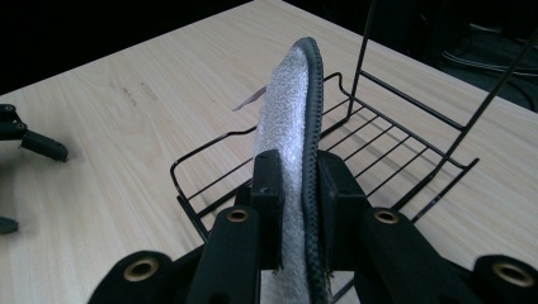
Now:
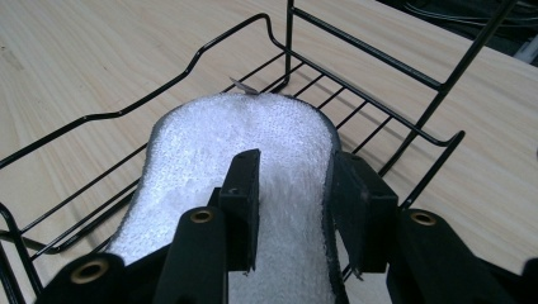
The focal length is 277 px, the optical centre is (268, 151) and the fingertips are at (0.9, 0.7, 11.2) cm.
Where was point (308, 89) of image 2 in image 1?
[365, 126]
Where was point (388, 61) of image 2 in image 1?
[424, 108]
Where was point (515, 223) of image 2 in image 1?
[523, 231]
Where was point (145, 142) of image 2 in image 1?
[250, 157]
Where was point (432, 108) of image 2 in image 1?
[457, 143]
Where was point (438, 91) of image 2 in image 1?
[461, 131]
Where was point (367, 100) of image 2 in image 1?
[410, 135]
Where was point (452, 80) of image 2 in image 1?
[471, 123]
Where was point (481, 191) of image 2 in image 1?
[497, 207]
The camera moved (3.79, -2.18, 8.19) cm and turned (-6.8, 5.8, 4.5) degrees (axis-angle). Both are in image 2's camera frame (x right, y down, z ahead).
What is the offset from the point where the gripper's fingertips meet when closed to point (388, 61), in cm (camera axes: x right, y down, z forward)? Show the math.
In image 1: (424, 108)
Lens distortion: small
Corrected for the turn = (424, 108) rotated by (6.8, -5.8, -4.5) degrees = (388, 66)
Shift in y = 66 - 61 = 5 px, too small to triangulate
Depth by eye ≈ 14.7 cm
Right of the camera = (x - centre x) * depth / focal length = (388 - 268) * 14.7 / 277 = 6.4 cm
Down from the camera = (y - centre y) * depth / focal length = (61 - 151) * 14.7 / 277 = -4.8 cm
From the fingertips = (right, down, depth) - fingertips = (6.4, -4.8, 14.7) - (0.9, 0.7, 11.2) = (5.5, -5.5, 3.5) cm
Between the fingers? no
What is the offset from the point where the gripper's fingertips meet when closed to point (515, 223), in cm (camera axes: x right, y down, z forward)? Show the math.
In image 1: (523, 231)
Lens distortion: small
Corrected for the turn = (523, 231) rotated by (6.8, -5.8, -4.5) degrees = (474, 175)
Shift in y = 175 - 223 = -48 px
Pixels from centre = 175 - 151 = 24 px
Depth = (focal length * move down - pixels from centre * move ahead) / shift = (277 * (-2.18) - 24 * 8.19) / (-48) = (-603.86 - 196.56) / (-48) = -800.42 / (-48) = 16.7 cm
Right of the camera ≈ 15.1 cm
Down from the camera ≈ 4.4 cm
From the fingertips = (right, down, depth) - fingertips = (15.1, 4.4, 16.7) - (0.9, 0.7, 11.2) = (14.2, 3.7, 5.5) cm
Between the fingers? no
